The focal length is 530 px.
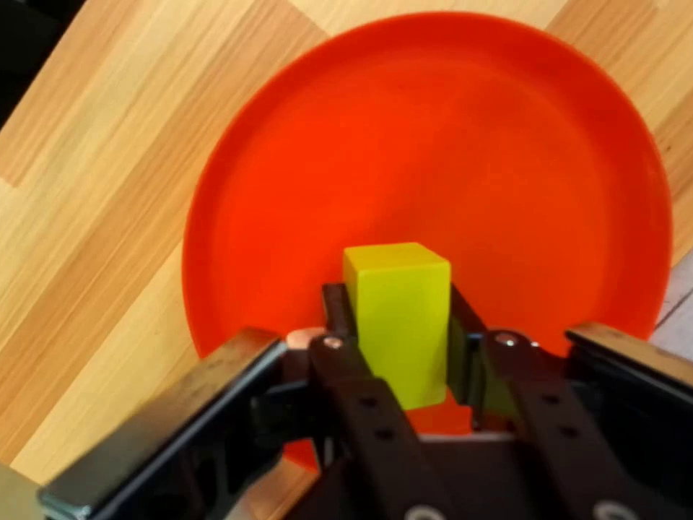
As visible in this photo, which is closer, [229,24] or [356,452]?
[356,452]

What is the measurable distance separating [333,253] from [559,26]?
0.122 meters

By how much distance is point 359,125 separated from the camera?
20.2cm

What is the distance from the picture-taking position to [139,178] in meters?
0.200

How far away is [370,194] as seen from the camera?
0.690 ft

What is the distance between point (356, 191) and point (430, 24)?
0.210 ft

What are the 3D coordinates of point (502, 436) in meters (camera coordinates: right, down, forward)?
(0.028, 0.032, 0.097)

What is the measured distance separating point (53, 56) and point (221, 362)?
0.142 meters

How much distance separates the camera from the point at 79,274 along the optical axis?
205 mm

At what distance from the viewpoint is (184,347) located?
219 millimetres

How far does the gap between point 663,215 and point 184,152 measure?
0.182 meters

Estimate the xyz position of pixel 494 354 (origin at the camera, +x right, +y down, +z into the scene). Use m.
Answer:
(0.034, 0.022, 0.124)

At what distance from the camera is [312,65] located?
0.187 metres

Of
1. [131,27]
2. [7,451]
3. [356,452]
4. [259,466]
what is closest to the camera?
[356,452]

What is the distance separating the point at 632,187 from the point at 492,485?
0.539 ft

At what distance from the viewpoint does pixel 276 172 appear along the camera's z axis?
0.202 metres

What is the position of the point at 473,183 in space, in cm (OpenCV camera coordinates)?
(5.0, -3.0, 21.4)

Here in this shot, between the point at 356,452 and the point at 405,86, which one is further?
the point at 405,86

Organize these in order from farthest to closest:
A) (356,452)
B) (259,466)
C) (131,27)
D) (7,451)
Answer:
(7,451)
(131,27)
(259,466)
(356,452)

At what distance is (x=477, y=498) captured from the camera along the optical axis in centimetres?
8.2

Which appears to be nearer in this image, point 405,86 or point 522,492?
point 522,492

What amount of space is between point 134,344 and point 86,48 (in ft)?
0.382

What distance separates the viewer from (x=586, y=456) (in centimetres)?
8.3
